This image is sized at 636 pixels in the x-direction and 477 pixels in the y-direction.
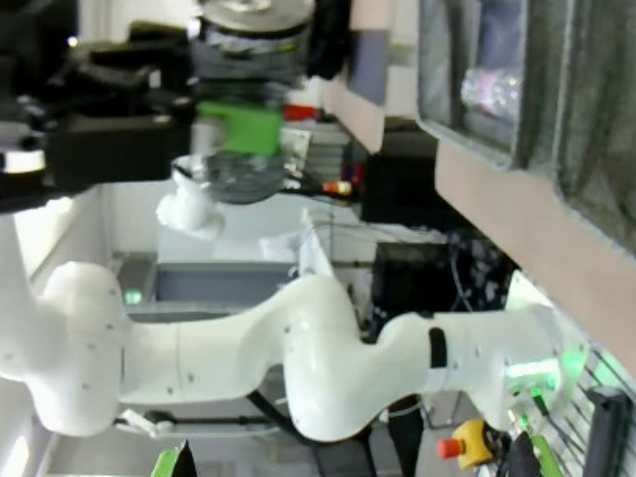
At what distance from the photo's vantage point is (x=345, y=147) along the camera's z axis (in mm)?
2147

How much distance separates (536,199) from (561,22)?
20.5 cm

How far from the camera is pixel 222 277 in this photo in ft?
17.01

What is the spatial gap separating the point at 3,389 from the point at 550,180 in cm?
328.3

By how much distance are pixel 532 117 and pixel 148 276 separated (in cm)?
530.1

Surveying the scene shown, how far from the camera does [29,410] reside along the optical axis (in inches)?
129.18

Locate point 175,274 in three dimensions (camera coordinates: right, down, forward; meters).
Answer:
(-1.344, 0.328, 5.353)

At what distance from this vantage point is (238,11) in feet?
0.81

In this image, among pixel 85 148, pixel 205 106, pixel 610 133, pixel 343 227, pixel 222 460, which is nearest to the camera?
pixel 85 148

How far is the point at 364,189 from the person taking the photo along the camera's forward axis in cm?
185.9

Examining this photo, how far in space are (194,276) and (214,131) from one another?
5.18m

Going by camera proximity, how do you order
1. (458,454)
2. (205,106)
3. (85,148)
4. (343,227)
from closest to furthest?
(85,148) → (205,106) → (458,454) → (343,227)

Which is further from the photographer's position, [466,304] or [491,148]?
[466,304]

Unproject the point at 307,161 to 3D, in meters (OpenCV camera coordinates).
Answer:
(-0.038, -0.289, 2.155)

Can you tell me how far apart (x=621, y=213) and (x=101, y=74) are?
39.1cm

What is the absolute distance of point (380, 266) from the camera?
2880 mm

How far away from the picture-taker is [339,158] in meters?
2.16

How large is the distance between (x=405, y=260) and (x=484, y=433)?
195.8cm

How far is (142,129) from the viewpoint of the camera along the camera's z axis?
0.23m

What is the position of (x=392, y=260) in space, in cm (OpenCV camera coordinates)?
(37.3, 10.7, 287.8)

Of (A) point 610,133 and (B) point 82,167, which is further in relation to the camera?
(A) point 610,133

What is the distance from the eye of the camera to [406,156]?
1.84 meters

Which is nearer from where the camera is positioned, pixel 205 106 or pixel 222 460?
pixel 205 106
